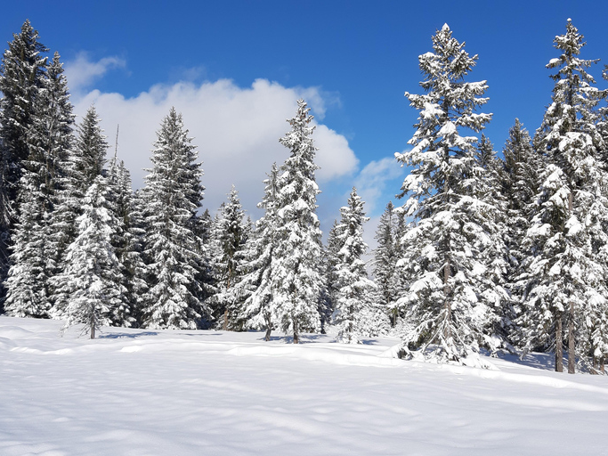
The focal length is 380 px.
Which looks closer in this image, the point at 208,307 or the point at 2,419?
the point at 2,419

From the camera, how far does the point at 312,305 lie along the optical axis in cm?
2512

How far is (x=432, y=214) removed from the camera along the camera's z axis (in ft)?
50.9

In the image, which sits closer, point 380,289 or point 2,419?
point 2,419

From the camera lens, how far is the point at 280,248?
24720mm

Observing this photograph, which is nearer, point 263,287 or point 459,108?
point 459,108

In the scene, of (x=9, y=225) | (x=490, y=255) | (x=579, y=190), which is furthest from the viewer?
(x=9, y=225)

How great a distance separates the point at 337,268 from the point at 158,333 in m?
13.3

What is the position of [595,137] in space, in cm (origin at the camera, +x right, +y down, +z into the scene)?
(1421, -439, 1777)

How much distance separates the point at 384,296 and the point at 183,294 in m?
28.6

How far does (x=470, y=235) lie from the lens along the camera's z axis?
14523 millimetres

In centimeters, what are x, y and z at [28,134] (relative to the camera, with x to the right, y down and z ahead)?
(-2340, -794, 3312)

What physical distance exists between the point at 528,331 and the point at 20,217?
3816cm

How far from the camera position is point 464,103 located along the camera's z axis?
15.0 metres

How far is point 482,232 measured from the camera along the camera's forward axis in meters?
14.0

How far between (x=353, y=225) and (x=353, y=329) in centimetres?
779

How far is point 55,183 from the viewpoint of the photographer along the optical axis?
34.0 meters

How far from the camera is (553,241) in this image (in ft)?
57.8

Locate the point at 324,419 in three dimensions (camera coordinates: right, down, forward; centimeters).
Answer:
(34, 309, 609)

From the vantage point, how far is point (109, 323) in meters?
30.0

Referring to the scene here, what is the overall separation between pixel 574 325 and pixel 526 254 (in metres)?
12.3

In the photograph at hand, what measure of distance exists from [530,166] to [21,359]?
35.3m

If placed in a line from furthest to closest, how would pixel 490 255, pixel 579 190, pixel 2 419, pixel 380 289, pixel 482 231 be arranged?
1. pixel 380 289
2. pixel 490 255
3. pixel 579 190
4. pixel 482 231
5. pixel 2 419
